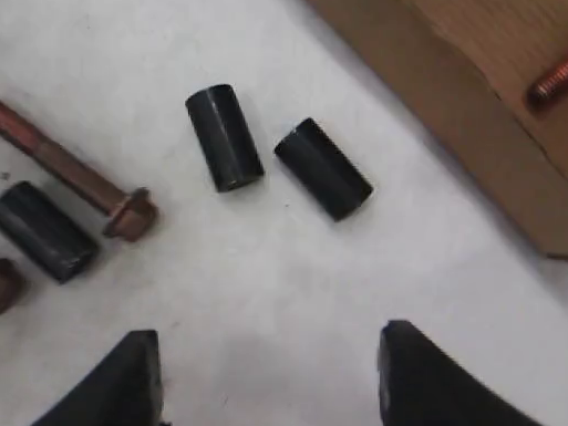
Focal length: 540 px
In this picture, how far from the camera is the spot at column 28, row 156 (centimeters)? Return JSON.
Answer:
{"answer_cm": 20.8}
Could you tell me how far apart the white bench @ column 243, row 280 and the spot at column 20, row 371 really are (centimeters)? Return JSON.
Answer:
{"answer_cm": 8.8}
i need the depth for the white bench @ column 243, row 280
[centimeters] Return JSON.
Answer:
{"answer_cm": 20.3}
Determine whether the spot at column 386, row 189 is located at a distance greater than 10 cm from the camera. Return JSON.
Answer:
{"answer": true}
